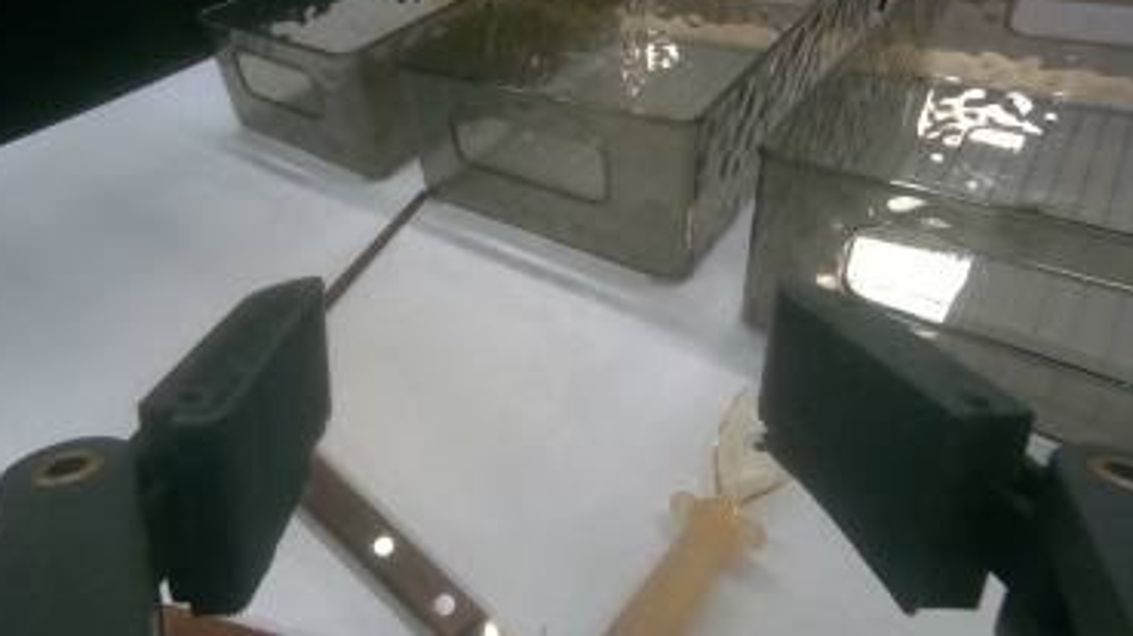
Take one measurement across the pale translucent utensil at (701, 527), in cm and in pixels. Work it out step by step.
True size ≈ 2.4 cm
Edges: (670, 508), (737, 550)
Apparent size = √((737 - 670)² + (550 - 508)²) = 79 px
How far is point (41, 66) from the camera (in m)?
0.642
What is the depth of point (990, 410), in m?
0.066
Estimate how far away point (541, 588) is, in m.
0.196
